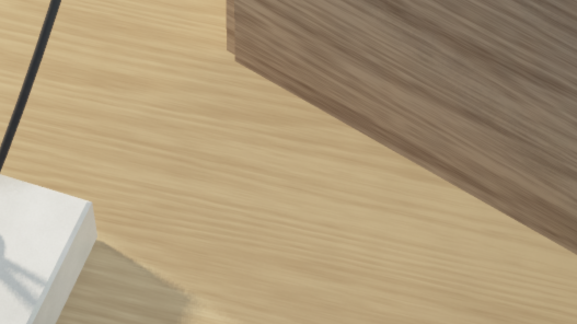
depth from camera for the point at (491, 198)
Answer: ~31.6 inches
depth from camera for the point at (435, 10)
Answer: ~28.2 inches
depth from camera for the point at (302, 90)
Answer: ~33.0 inches
